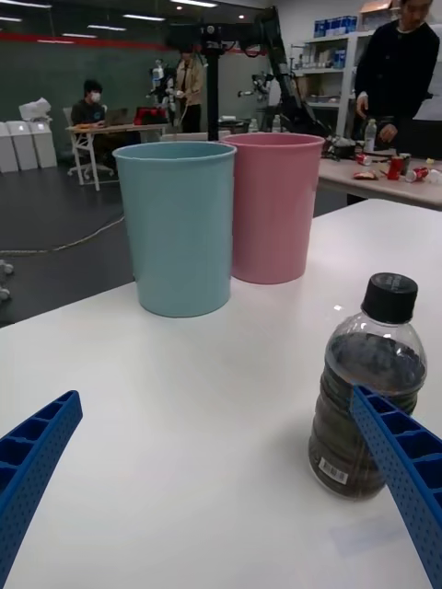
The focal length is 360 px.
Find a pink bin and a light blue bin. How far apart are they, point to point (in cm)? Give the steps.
Pink bin: pixel (273, 207), depth ≈ 54.6 cm
Light blue bin: pixel (178, 231), depth ≈ 46.3 cm
Gap across the image ≈ 14.3 cm
Depth gap = 54.6 - 46.3 = 8.3 cm
Total distance = √(gap across the image² + depth gap²) = √(14.3² + 8.3²) = 16.5 cm
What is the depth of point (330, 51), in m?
6.317
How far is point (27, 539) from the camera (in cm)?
27.0
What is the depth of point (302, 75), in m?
6.591
